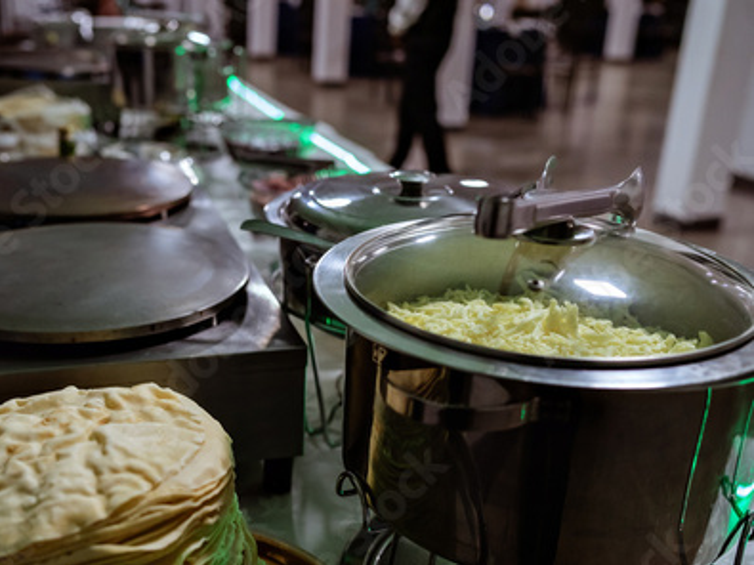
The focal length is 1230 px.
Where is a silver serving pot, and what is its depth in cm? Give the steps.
Location: (356, 216)
Opposite edges: (281, 252), (506, 186)
Size in pixels = √((506 - 281)² + (252 - 186)²) = 234 px
Physical size ≈ 39.0 cm
Depth = focal length · physical size / size in pixels = 1230 · 39.0 / 234 = 205.0 cm
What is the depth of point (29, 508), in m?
1.38
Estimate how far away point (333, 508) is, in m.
2.00
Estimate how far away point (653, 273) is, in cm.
176.2
